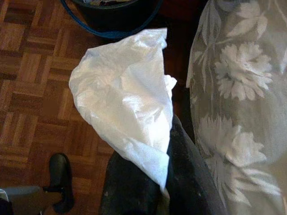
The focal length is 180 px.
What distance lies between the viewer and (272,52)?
0.925ft

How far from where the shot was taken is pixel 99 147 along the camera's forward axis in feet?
2.180

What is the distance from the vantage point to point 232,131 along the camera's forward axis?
30.1cm

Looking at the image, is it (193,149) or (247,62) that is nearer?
(193,149)

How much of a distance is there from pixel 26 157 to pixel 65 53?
0.421 meters

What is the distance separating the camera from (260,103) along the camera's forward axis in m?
0.282

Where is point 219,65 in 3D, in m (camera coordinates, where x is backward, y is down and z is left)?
(-0.349, -0.078, -0.148)

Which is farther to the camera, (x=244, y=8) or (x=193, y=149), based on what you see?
(x=244, y=8)

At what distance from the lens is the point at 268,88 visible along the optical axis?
0.279 m

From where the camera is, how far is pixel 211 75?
387mm

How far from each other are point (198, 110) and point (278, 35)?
21.4 cm

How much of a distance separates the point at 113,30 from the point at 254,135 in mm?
475

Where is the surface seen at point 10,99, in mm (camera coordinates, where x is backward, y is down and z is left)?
(-706, -27, 519)

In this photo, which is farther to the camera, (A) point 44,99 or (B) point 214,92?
(A) point 44,99

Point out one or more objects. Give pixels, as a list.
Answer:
- crumpled white tissue [128, 102]
- bin [112, 13]

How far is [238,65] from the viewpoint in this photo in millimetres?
307

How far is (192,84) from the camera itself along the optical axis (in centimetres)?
49.3

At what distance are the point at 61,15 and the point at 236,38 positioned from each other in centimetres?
73.0
